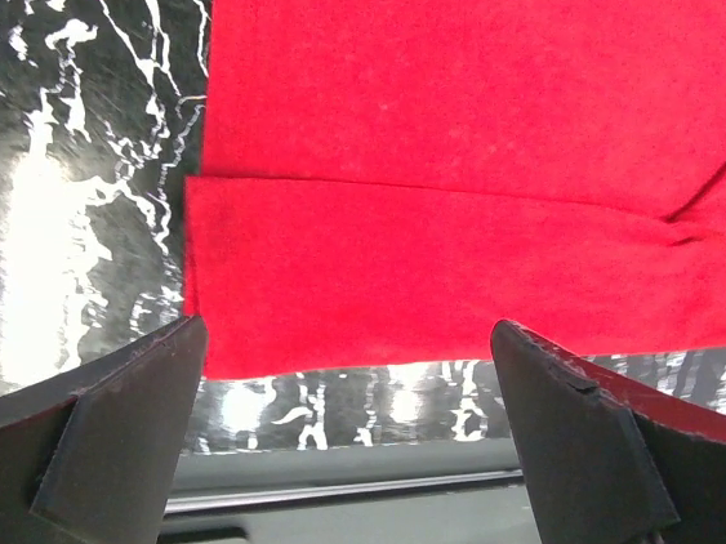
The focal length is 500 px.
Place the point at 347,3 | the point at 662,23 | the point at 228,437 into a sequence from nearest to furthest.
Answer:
the point at 347,3 < the point at 228,437 < the point at 662,23

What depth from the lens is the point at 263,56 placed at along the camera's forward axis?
27.3 cm

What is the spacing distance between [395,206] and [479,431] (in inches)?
7.55

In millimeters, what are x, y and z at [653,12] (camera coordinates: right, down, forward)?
(216, -194, 371)

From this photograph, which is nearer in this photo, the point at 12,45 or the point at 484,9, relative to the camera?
the point at 12,45

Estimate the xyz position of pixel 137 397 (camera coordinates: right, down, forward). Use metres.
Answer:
(-0.045, 0.025, 0.100)

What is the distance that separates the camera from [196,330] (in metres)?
0.14

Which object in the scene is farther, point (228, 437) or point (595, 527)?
point (228, 437)

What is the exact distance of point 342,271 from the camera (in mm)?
313

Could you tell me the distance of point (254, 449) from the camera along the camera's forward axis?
32.1cm

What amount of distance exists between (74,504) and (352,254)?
243 mm

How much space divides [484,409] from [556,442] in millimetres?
296

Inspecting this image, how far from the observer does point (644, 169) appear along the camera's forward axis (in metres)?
0.40

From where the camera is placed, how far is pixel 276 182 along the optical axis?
0.29 metres

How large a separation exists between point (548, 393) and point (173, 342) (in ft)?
0.28

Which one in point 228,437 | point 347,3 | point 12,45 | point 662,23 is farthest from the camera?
point 662,23

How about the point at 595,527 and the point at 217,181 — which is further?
the point at 217,181

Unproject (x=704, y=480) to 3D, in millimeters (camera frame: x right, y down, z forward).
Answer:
(41, 25, 61)

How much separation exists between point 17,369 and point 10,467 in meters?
0.24

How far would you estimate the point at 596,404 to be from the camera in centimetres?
8.8

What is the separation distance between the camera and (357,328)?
32.5 cm

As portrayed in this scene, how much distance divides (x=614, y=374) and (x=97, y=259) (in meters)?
0.25

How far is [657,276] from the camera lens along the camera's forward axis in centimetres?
42.0
